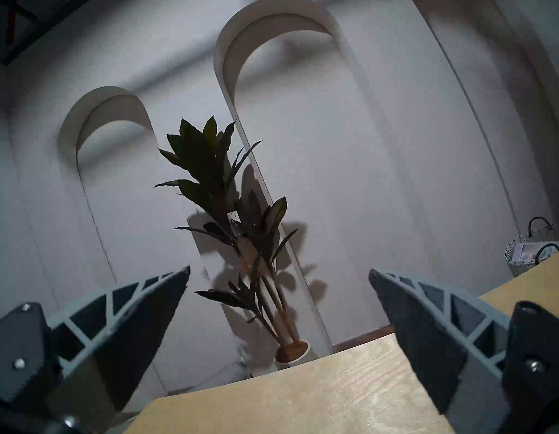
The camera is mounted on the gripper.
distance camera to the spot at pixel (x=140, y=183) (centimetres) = 177
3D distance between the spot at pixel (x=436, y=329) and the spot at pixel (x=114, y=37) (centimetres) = 228
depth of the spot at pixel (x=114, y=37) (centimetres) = 156
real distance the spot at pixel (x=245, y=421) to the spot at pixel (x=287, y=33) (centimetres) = 197
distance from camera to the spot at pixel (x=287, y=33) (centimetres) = 162
